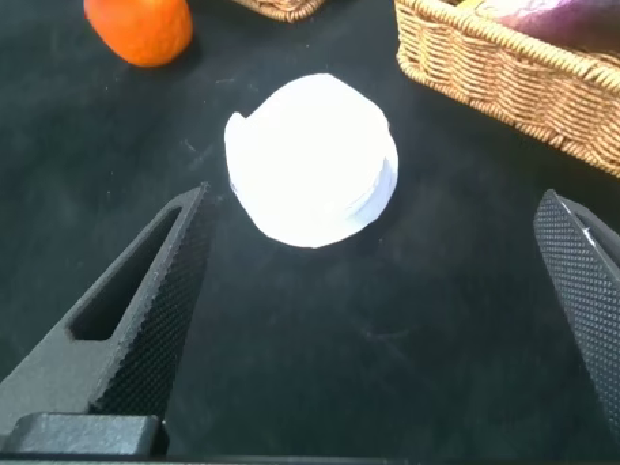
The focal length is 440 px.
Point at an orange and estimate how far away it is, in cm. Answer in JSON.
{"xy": [138, 15], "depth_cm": 32.0}
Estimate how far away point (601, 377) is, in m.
0.09
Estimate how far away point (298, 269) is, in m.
0.27
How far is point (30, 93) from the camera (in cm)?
39.7
